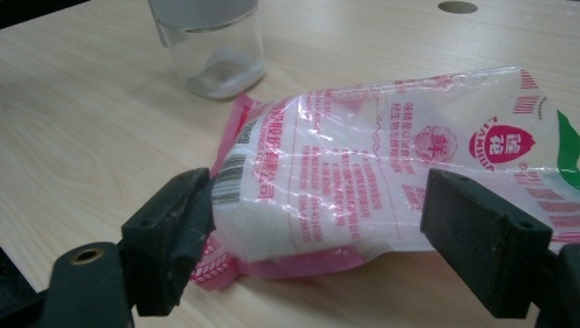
> Could you check if point [268, 205] is closer to the camera than 20 cm? Yes or no?
Yes.
> So how far away from us is point [439, 294] in this picture, in centimeters? Digits only.
14.7
> i need the depth for point [461, 51]
Give it in centimeters. Digits only.
31.8
> How far does point [183, 85] sit from point [439, 294], in centimeters? Digits only.
26.8
> How far does the camera sit from point [271, 59], in centimeters? Digits only.
32.7
> Which has the lower depth value, point [200, 187] or point [183, 85]?
point [200, 187]
> What depth would a depth sensor at the camera report for point [132, 235], in centimeters? Digits only.
6.5
> Please determine how far apart point [271, 59] and point [132, 235] are. Give it in centimeters. Digits only.
29.4
